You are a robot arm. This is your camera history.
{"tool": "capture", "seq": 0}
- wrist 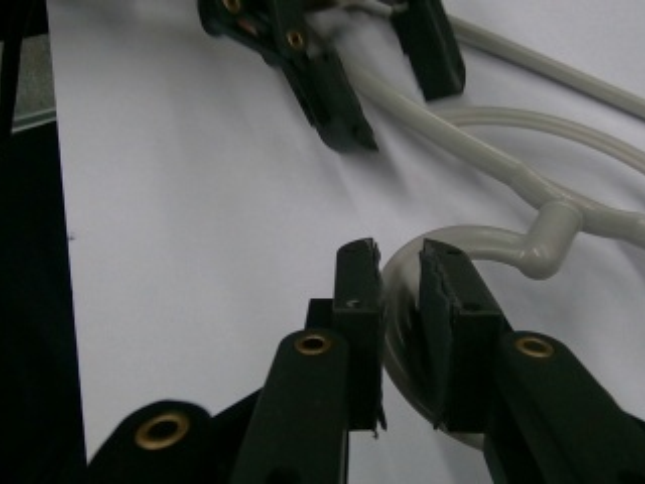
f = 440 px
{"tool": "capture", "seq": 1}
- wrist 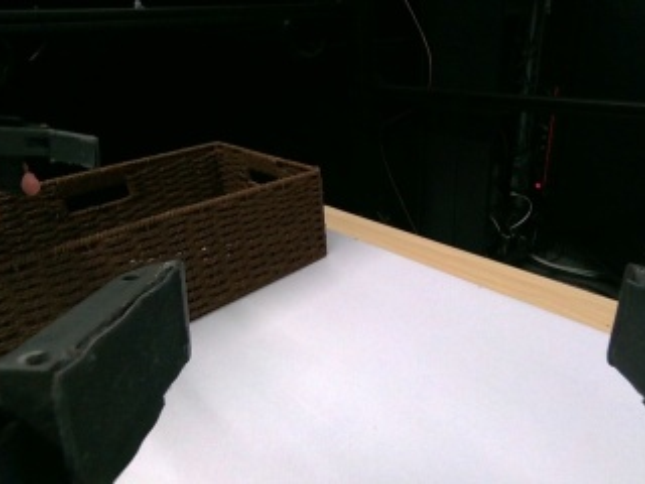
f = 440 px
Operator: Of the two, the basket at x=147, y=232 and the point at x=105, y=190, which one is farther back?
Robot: point at x=105, y=190
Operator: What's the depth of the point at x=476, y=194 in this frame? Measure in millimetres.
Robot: 1529
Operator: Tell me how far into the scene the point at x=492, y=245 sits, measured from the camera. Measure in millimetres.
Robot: 1652
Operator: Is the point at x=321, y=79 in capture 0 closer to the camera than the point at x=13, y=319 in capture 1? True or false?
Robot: True
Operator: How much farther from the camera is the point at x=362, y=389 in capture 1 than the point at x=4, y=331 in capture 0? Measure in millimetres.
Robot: 158
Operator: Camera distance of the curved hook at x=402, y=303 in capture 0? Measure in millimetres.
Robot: 94
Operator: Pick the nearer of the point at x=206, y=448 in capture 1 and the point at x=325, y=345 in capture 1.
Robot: point at x=206, y=448 in capture 1
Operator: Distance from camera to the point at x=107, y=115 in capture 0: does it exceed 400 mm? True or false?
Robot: False
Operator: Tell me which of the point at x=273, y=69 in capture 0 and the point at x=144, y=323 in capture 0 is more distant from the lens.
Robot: point at x=273, y=69 in capture 0
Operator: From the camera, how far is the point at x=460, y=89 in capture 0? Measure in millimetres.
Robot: 190
